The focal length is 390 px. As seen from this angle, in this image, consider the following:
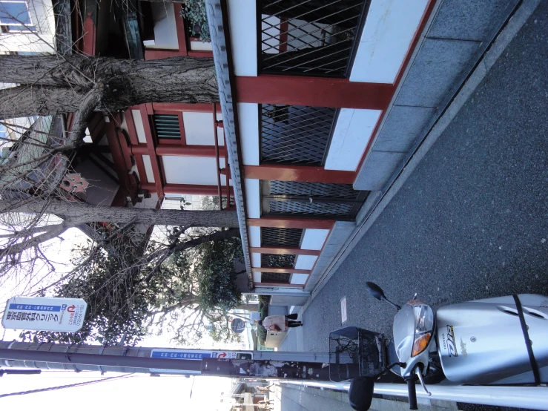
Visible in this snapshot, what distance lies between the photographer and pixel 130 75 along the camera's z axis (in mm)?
5438

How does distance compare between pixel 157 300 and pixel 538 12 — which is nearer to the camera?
pixel 538 12

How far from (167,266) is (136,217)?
3670 millimetres

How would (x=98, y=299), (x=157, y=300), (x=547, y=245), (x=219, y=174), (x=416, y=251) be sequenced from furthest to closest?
(x=157, y=300) > (x=98, y=299) > (x=219, y=174) > (x=416, y=251) > (x=547, y=245)

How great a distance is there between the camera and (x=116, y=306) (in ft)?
29.0

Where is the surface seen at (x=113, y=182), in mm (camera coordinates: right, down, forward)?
(-4112, -581, 10078)

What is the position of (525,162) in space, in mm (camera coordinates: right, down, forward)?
(1860, -315, 2904)

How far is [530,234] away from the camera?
2824mm

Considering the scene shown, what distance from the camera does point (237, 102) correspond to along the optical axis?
395 cm

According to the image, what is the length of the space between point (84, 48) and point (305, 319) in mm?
8938

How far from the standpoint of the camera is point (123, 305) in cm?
909

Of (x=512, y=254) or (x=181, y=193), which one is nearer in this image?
(x=512, y=254)

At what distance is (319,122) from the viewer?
4461 millimetres

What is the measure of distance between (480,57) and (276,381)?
1460 centimetres

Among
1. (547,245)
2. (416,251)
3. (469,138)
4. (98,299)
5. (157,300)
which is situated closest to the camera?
(547,245)

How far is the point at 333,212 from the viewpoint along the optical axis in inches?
265

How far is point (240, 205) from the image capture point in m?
6.12

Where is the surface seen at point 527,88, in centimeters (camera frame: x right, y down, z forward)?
(188, -87, 292)

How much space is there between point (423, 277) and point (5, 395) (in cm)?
464

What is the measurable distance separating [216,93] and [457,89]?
3.05m

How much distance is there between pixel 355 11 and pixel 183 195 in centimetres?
873

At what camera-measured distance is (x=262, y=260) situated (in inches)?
377

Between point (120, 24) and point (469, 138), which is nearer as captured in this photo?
point (469, 138)
